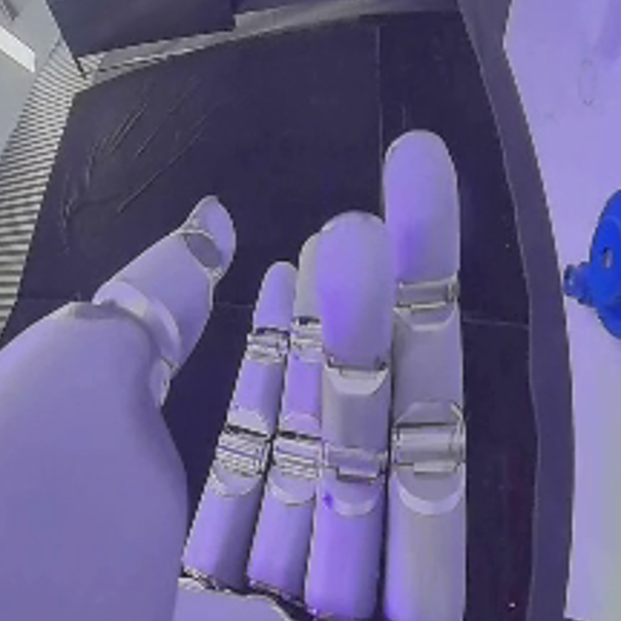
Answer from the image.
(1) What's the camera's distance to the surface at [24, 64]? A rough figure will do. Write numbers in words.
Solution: One thousand three hundred ninety-three millimetres
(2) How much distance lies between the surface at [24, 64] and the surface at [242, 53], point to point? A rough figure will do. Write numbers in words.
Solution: One thousand one hundred seventy-nine millimetres
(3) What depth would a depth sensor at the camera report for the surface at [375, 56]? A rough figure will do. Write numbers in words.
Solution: One thousand forty-seven millimetres
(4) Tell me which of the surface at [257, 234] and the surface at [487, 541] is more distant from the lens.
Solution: The surface at [257, 234]
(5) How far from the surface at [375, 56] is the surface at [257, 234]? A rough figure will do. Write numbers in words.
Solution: Five hundred fifty-six millimetres
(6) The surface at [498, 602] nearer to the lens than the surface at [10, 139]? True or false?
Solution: True
